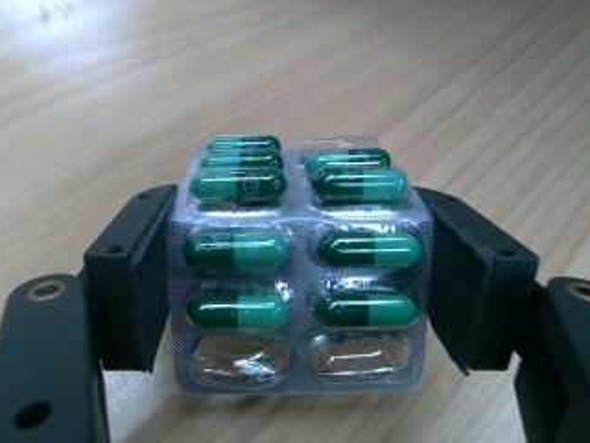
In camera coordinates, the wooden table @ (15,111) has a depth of 14 centimetres.
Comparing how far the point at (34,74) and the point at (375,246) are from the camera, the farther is the point at (34,74).
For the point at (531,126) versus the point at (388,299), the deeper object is the point at (531,126).
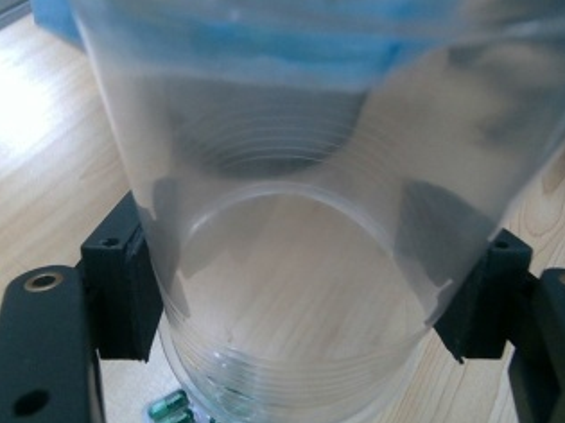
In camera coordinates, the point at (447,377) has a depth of 22 centimetres.
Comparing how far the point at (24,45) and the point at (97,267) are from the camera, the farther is the point at (24,45).
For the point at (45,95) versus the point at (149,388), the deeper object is the point at (45,95).
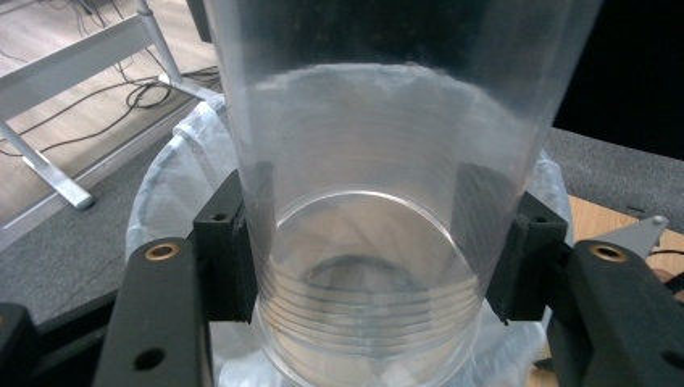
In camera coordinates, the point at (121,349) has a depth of 5 centimetres.
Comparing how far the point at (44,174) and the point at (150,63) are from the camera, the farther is the point at (150,63).
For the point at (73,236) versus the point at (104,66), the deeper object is the point at (104,66).
